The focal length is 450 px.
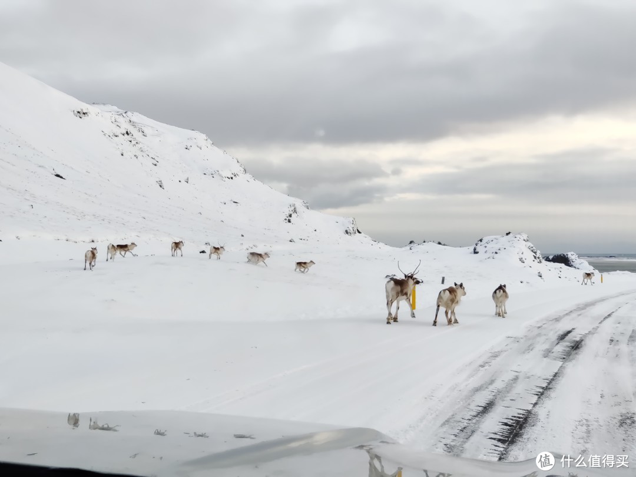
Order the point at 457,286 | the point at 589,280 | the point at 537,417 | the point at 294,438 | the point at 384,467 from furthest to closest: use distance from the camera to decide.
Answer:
the point at 589,280 > the point at 457,286 > the point at 537,417 > the point at 294,438 > the point at 384,467

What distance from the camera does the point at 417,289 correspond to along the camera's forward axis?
2428 centimetres

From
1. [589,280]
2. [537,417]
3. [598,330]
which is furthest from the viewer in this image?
[589,280]

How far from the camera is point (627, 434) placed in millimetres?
5008

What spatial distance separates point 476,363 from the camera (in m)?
8.60

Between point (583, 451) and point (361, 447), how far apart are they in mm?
2713

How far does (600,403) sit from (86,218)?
4684cm

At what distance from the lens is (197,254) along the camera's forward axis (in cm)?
3356

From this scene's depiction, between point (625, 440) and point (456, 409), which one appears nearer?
point (625, 440)

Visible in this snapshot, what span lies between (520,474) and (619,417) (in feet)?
12.0

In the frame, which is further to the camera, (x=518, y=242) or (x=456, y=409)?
(x=518, y=242)

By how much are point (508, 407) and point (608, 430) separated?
1.16m

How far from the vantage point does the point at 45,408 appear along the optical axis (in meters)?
5.87

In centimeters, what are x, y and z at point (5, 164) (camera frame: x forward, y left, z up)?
(4978, 3466, 820)

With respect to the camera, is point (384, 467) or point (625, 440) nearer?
point (384, 467)

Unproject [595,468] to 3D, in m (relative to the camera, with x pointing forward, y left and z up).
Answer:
(3.66, -2.26, -1.88)

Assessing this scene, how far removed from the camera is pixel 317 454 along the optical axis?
10.1 feet

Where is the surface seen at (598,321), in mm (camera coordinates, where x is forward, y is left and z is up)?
(14594, -9107, -2710)

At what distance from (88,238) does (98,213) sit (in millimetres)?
12745

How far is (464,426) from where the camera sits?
5.27m

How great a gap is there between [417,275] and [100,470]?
27.9m

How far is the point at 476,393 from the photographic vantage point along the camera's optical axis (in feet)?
21.8

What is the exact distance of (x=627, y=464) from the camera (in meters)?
4.19
